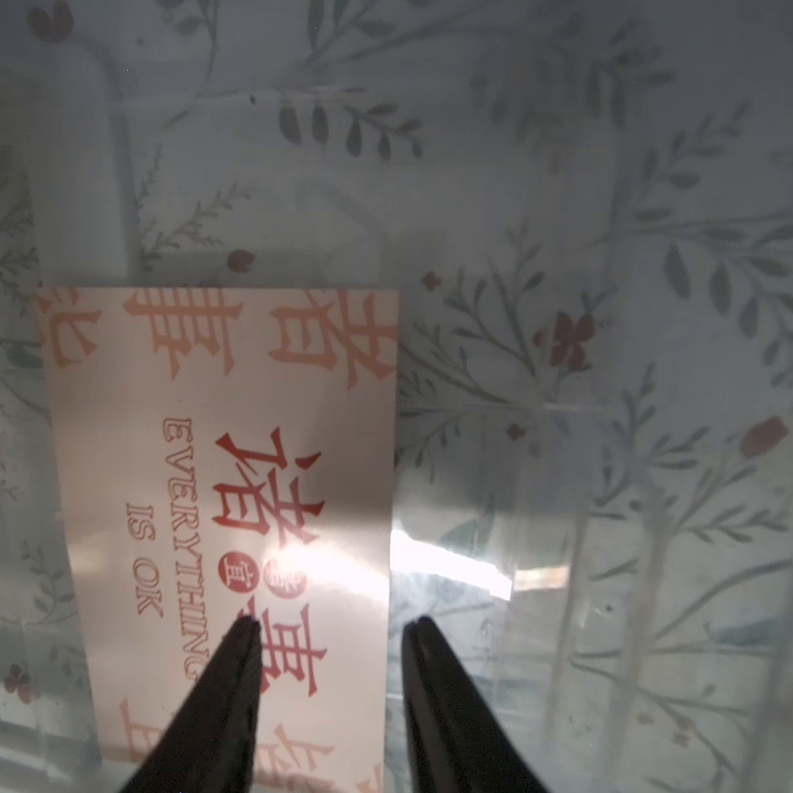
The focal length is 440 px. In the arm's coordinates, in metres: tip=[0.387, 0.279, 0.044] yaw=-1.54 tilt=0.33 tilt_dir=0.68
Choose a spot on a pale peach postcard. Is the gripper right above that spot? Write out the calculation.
Pale peach postcard: pixel (223, 394)
Spot straight below the gripper: (362, 565)
Offset right in the picture: about -0.037 m
Offset up in the picture: about 0.043 m
Picture right, in the arm's axes = (cos(yaw), sin(yaw)) = (cos(-1.54), sin(-1.54)) = (0.031, -1.000)
Picture up, in the arm's axes = (-sin(yaw), cos(yaw)) = (1.000, 0.031)
Move = offset right * picture right + offset up * picture up = -0.037 * (0.031, -1.000) + 0.043 * (1.000, 0.031) = (0.042, 0.038) m
Goal = tip + move = (0.387, 0.279) + (0.042, 0.038) = (0.429, 0.317) m
Length of the move = sqrt(0.042^2 + 0.038^2) = 0.057 m
Lined up (within 0.02 m)? 0.057 >= 0.02, so no
